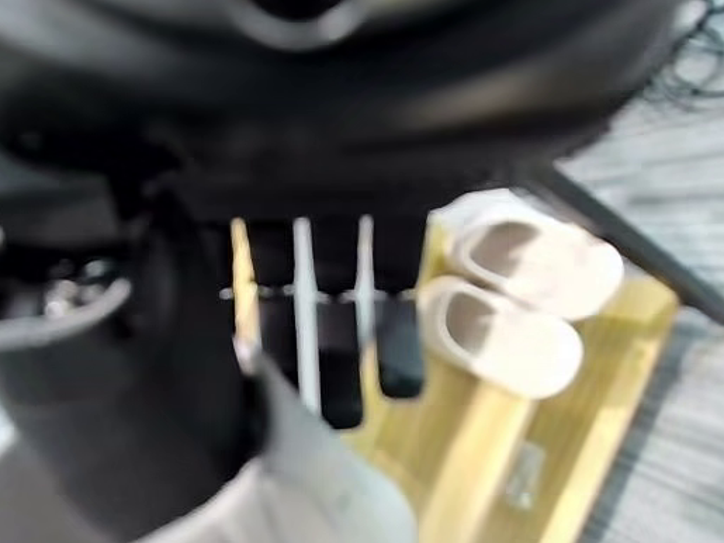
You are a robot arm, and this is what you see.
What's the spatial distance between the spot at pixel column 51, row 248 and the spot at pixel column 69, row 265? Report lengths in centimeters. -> 0.3 centimeters.
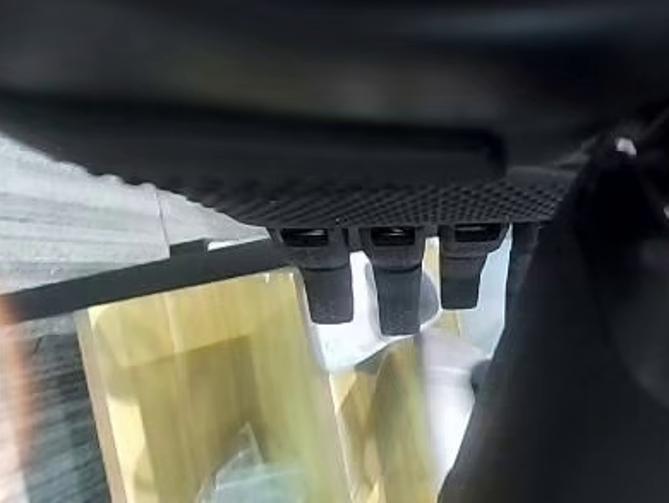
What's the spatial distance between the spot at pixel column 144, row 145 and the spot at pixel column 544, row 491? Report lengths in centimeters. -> 6.5 centimeters.
